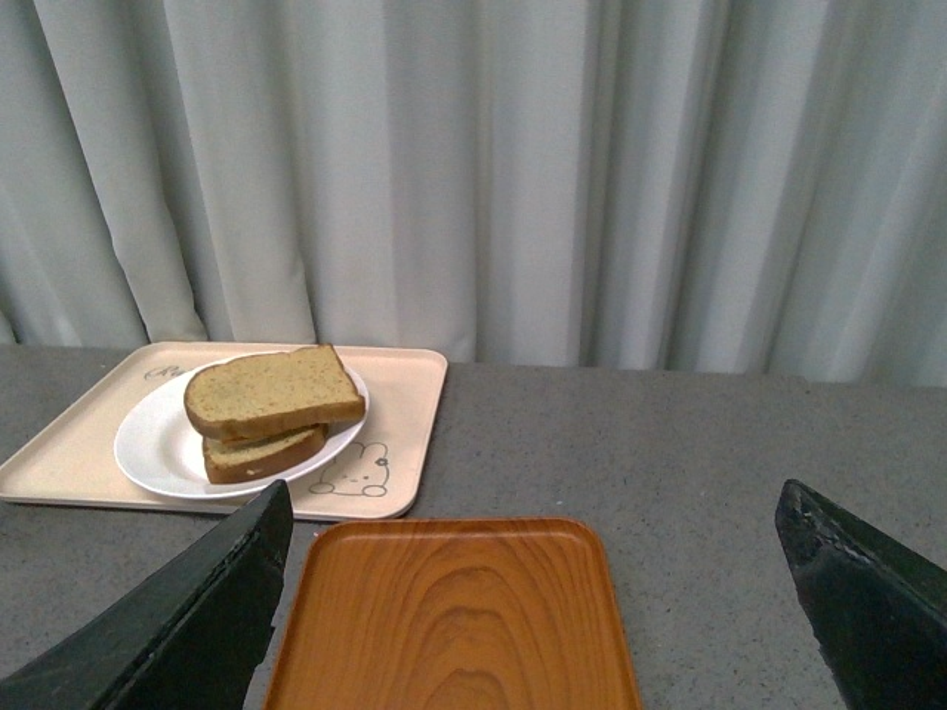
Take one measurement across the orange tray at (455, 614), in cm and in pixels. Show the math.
Real size ≈ 22.1 cm
Edge pixels: (290, 613), (619, 613)
Size in the image = 619 − 290 = 329 px
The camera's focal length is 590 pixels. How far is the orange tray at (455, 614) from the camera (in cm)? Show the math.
Depth = focal length × real size / size in the image = 590 × 22.1 / 329 = 39.6 cm
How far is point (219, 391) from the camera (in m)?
0.505
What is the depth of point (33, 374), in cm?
68.3
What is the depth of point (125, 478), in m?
0.522
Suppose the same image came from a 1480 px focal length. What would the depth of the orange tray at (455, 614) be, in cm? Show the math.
Depth = focal length × real size / size in the image = 1480 × 22.1 / 329 = 99.4 cm
